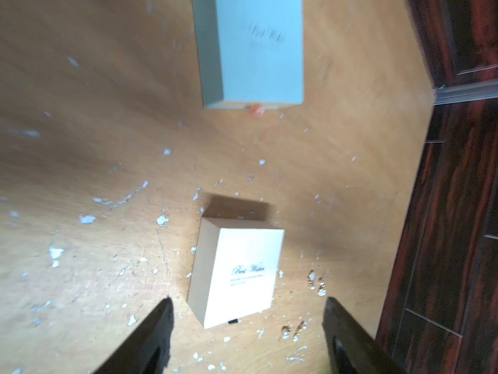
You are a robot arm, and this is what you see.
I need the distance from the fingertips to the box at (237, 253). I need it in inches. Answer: Distance from the claw tips to the box at (237, 253) is estimated at 3.7 in.
